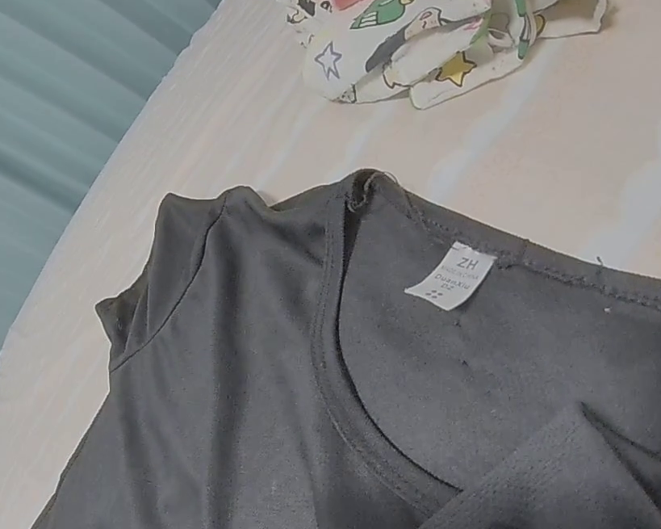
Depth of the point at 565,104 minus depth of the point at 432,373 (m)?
0.023 m
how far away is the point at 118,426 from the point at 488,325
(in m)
0.250 m
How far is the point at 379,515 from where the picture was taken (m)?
0.120 m
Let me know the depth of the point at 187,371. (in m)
0.241 m
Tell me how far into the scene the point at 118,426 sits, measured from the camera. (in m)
0.254 m
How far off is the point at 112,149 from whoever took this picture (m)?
1.380 m
